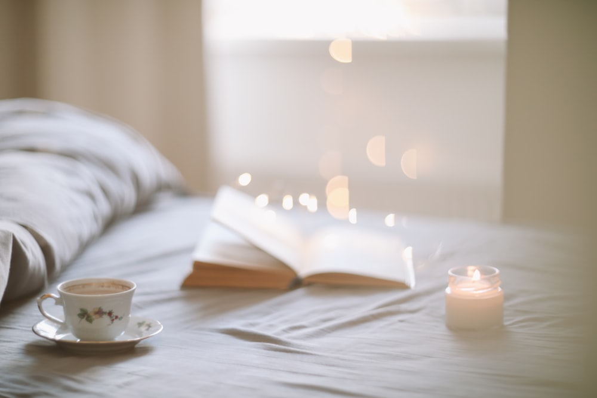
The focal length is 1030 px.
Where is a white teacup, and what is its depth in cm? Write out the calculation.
Pixel: (93, 307)
Opposite edges: (38, 307), (130, 307)
Size in the image = 130 - 38 = 92 px
Physical size: about 9.4 cm
Distance from the camera = focal length * physical size / size in the image = 1030 * 9.4 / 92 = 105.2 cm
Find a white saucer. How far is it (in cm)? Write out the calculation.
Pixel: (99, 347)
Opposite edges: (34, 333), (161, 330)
Size in the image = sqrt((161 - 34)^2 + (333 - 330)^2) = 127 px
Physical size: about 13.1 cm
Distance from the camera = focal length * physical size / size in the image = 1030 * 13.1 / 127 = 106.2 cm
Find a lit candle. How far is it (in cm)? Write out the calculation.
Pixel: (474, 298)
Opposite edges: (474, 265), (474, 328)
Size in the image = 328 - 265 = 63 px
Physical size: about 6.9 cm
Distance from the camera = focal length * physical size / size in the image = 1030 * 6.9 / 63 = 112.8 cm
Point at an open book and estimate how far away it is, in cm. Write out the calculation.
Pixel: (292, 250)
Opposite edges: (199, 241), (412, 263)
Size in the image = sqrt((412 - 199)^2 + (263 - 241)^2) = 214 px
Physical size: about 28.0 cm
Distance from the camera = focal length * physical size / size in the image = 1030 * 28.0 / 214 = 134.8 cm
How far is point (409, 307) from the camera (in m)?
1.203
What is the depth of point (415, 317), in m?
1.170
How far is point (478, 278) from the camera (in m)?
1.135
